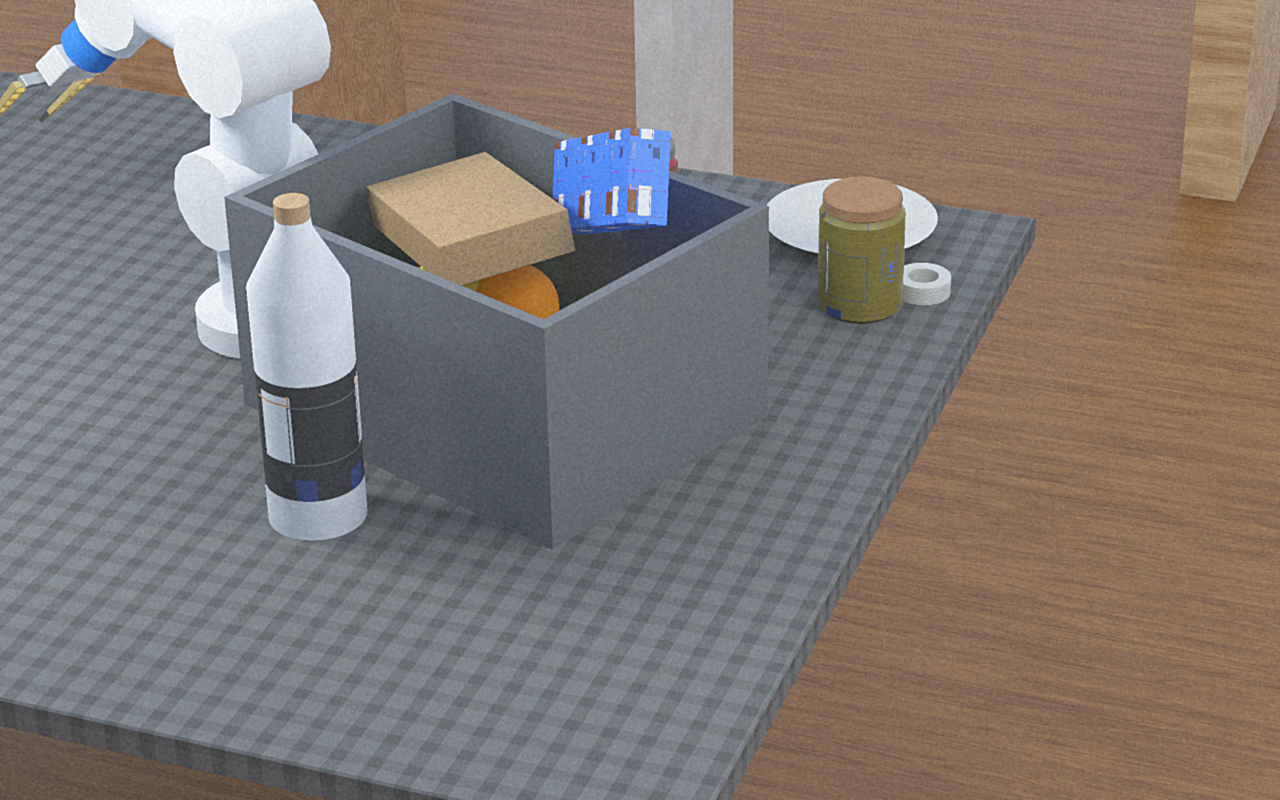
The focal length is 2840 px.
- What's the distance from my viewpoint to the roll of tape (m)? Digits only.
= 2.86
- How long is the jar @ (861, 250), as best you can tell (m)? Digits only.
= 0.14
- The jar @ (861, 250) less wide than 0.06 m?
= no
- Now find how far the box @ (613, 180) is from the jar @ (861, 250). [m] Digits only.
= 0.35
